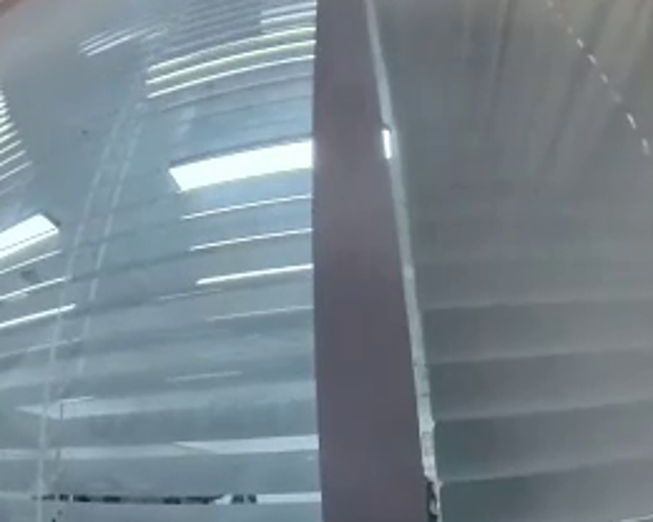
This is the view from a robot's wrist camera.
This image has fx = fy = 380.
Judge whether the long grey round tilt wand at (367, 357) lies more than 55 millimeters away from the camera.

yep

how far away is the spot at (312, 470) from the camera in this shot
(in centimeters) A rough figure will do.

About 14 centimeters.

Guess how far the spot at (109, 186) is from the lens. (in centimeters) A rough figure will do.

Depth: 28 centimeters.

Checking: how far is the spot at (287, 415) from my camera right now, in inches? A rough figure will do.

About 6 inches.

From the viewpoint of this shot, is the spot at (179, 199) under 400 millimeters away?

yep

